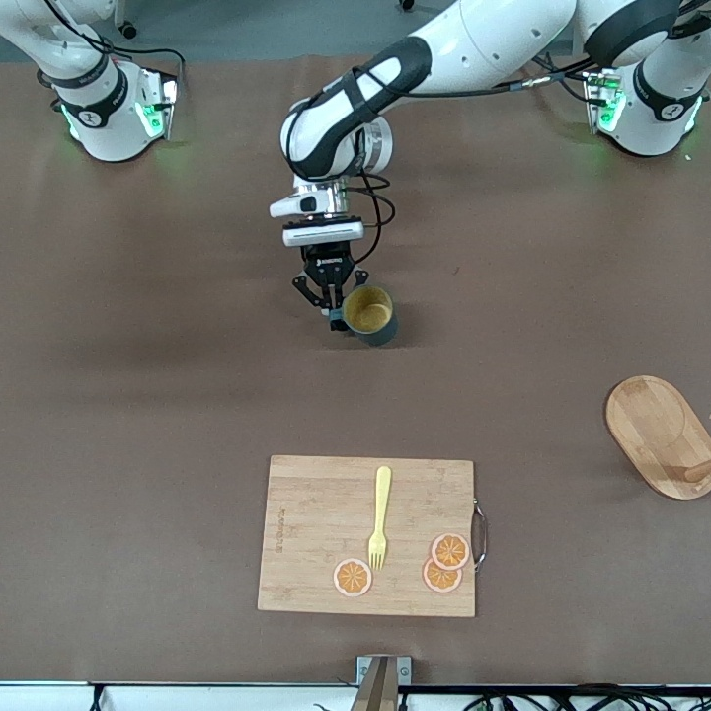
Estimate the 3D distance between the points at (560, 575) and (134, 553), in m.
0.666
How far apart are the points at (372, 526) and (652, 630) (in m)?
0.444
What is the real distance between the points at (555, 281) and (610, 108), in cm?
39.0
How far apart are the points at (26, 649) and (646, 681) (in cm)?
92.3
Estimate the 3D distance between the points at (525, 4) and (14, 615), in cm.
110.4
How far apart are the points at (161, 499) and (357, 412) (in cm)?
35.0
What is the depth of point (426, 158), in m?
1.276
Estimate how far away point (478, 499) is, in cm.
104.4
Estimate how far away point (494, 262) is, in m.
1.200
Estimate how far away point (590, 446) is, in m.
1.075
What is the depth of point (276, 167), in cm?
128.4
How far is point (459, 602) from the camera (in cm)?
97.6
